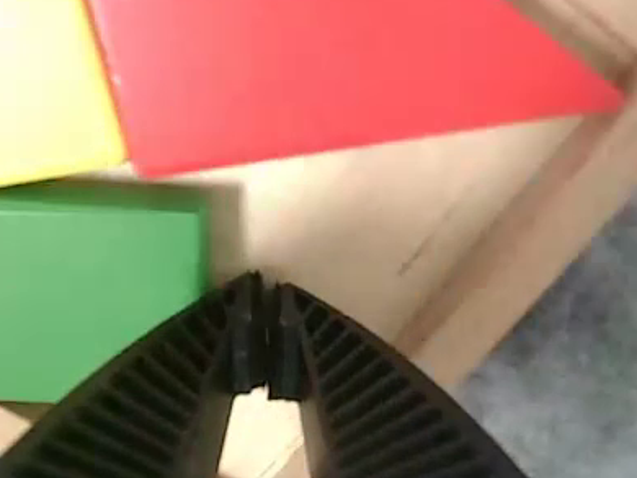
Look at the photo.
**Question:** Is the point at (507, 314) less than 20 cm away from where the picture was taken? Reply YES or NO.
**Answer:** YES.

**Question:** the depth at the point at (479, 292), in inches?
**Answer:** 4.6 in.

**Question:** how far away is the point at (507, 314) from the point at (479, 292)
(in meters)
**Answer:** 0.006 m.

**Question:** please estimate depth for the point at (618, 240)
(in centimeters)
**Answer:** 12.4 cm.

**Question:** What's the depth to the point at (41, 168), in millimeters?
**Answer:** 108 mm.

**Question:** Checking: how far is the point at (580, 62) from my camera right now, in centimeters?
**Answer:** 10.4 cm.

